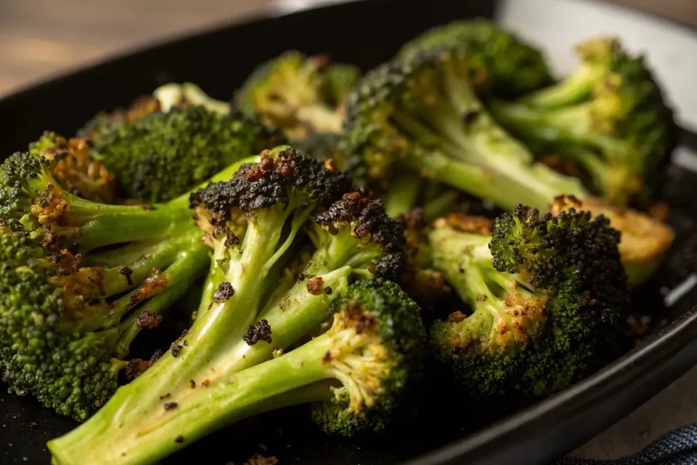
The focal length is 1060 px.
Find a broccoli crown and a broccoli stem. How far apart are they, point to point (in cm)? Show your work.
Broccoli crown: pixel (531, 300), depth ~ 19.7 cm
Broccoli stem: pixel (134, 216), depth ~ 20.2 cm
Difference across the image ~ 7.6 cm
Depth difference = 20.2 - 19.7 = 0.5 cm
Distance = sqrt(difference across the image**2 + depth difference**2) = sqrt(7.6**2 + 0.5**2) = 7.6 cm
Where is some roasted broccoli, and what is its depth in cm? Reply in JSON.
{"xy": [453, 140], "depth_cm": 24.8}
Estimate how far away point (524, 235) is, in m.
0.199
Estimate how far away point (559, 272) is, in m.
0.199
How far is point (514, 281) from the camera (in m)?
0.201
